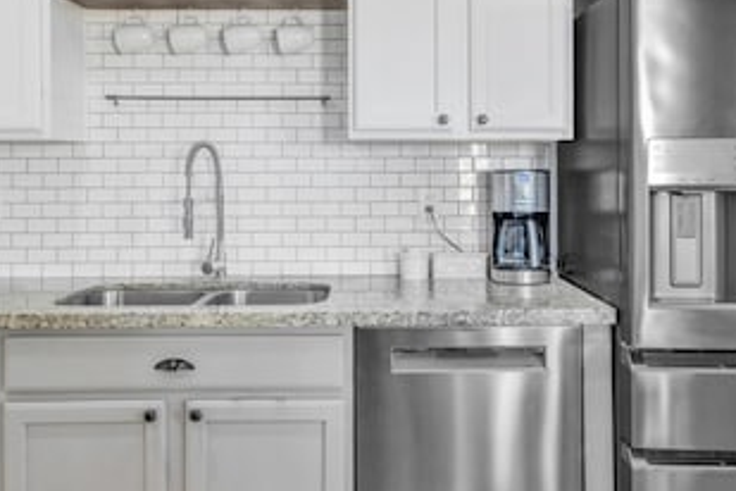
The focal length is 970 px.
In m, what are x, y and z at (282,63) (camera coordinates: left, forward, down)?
(0.31, 3.43, -0.66)

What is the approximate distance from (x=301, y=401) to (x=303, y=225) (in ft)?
3.00

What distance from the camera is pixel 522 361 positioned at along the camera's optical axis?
2.74m

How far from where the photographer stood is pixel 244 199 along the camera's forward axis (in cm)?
347

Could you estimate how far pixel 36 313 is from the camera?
2.67m

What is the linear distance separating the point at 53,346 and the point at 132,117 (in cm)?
104

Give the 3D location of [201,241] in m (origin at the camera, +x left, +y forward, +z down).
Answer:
(0.59, 3.48, -0.02)

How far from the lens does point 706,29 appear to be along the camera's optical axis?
243cm

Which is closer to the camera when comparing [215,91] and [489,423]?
[489,423]

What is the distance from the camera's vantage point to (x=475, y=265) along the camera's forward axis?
3299 mm

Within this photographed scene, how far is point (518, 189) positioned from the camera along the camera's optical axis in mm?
3069

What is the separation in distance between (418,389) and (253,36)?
1.35 metres

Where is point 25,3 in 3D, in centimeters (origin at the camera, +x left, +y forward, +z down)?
(108, 302, -76)

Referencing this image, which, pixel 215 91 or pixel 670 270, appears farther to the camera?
pixel 215 91

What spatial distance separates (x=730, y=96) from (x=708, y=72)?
81 millimetres

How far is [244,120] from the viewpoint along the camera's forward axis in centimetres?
345

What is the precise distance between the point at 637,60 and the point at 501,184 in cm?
75

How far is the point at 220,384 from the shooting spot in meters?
2.71

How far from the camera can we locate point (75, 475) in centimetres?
273

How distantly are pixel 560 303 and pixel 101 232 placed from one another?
5.51 ft

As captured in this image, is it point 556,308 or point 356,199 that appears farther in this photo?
point 356,199
